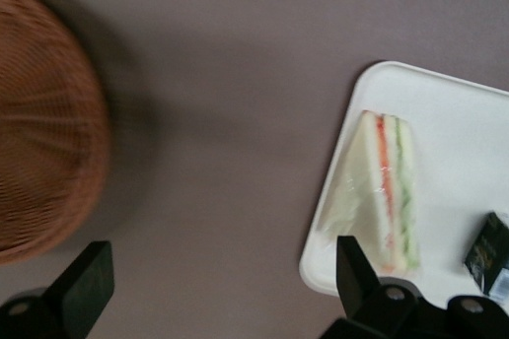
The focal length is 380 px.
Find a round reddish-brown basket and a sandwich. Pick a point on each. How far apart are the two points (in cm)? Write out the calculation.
Round reddish-brown basket: at (19, 121), depth ≈ 38.6 cm
Sandwich: at (379, 194), depth ≈ 39.4 cm
Difference in the image plane ≈ 37.5 cm
Depth difference = 39.4 − 38.6 = 0.8 cm
Distance = √(difference in the image plane² + depth difference²) = √(37.5² + 0.8²) = 37.5 cm
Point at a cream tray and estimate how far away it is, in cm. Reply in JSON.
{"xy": [492, 160], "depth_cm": 40.7}
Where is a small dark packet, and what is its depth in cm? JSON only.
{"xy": [500, 252], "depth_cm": 39.3}
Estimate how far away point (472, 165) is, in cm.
40.8
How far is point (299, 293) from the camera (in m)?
0.45
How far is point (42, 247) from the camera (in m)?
0.38
